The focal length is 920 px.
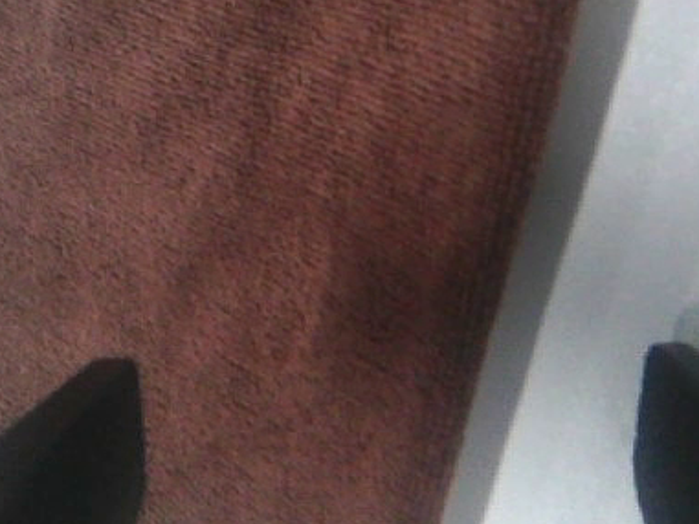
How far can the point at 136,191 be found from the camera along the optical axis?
0.548ft

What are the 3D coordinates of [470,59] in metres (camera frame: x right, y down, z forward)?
(0.016, -0.027, 0.120)

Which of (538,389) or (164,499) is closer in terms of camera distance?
(538,389)

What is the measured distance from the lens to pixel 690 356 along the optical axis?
4.39 inches

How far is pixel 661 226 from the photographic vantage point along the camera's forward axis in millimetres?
112

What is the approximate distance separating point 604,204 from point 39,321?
12.5 centimetres

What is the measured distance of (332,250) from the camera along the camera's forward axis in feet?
0.460

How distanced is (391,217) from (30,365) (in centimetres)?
10.1

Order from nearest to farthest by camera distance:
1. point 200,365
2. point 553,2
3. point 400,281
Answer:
point 553,2 < point 400,281 < point 200,365

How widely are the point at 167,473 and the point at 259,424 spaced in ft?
0.088

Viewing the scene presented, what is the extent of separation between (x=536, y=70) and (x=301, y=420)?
6.9 cm

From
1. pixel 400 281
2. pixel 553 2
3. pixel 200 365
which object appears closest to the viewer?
pixel 553 2

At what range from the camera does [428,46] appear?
123mm

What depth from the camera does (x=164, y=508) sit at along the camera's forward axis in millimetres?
176

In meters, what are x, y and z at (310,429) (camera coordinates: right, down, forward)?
(-0.006, 0.027, 0.151)

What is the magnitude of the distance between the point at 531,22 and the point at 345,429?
69 millimetres

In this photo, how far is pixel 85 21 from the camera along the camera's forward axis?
0.165 metres

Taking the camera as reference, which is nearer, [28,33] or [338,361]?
[338,361]

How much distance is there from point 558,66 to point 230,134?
0.058 meters

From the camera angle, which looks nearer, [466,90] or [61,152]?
[466,90]

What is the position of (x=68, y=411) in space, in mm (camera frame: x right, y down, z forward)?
(-30, 16, 102)

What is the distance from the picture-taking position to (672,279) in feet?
0.372

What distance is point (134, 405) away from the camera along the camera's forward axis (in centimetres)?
11.6
